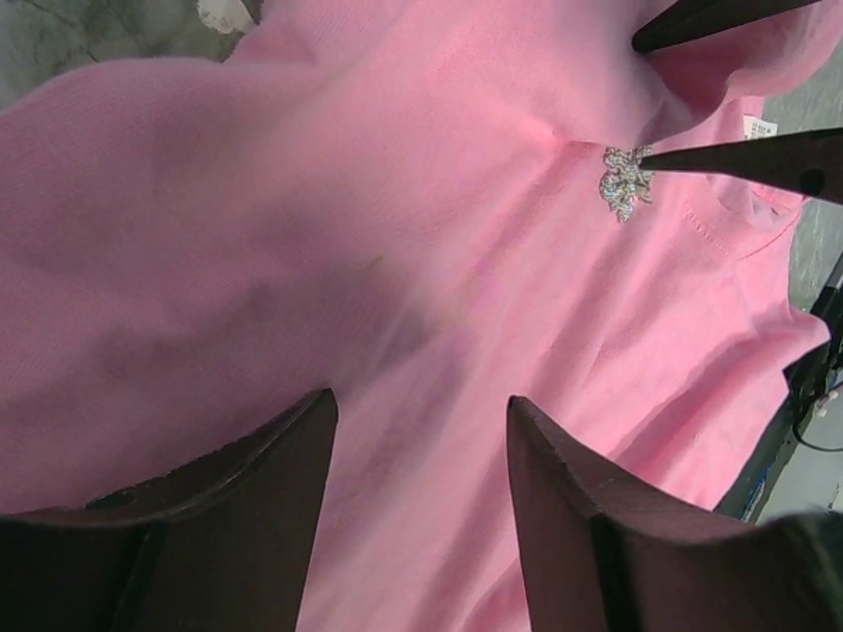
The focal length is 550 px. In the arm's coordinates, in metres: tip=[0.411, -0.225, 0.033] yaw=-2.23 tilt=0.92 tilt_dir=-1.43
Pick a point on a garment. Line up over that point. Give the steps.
Garment: at (358, 209)
Where the gripper would land: (377, 387)
Error right in the picture ≈ -0.006 m
Error up in the picture ≈ 0.051 m
Picture right, in the arm's axes = (cos(yaw), sin(yaw)) = (cos(-2.23), sin(-2.23)) = (-0.612, -0.790)
Picture up, in the arm's axes = (-sin(yaw), cos(yaw)) = (0.790, -0.612)
Move = error right × picture right + error up × picture up = -0.006 × (-0.612, -0.790) + 0.051 × (0.790, -0.612) = (0.044, -0.026) m
Target = tip + move = (0.411, -0.225) + (0.044, -0.026) = (0.455, -0.251) m
Length of the move = √(0.044² + (-0.026)²) = 0.051 m
Lined up already (within 0.02 m)? 0.051 ≥ 0.02, so no
